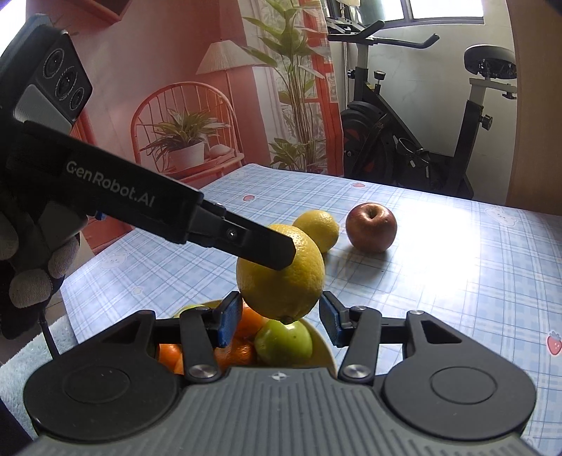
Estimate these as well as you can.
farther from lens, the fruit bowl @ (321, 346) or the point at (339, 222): The point at (339, 222).
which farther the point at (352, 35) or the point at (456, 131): The point at (456, 131).
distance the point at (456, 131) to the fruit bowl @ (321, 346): 49.8 inches.
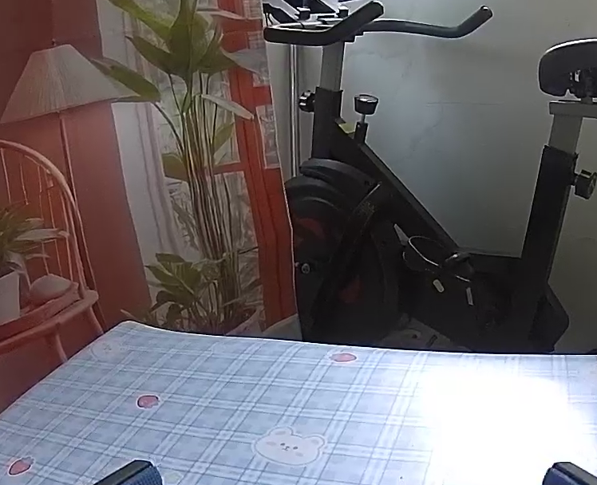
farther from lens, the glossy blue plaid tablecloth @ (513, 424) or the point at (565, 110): The point at (565, 110).
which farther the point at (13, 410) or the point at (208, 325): The point at (208, 325).
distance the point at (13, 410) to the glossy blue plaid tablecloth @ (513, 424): 21.9 inches.
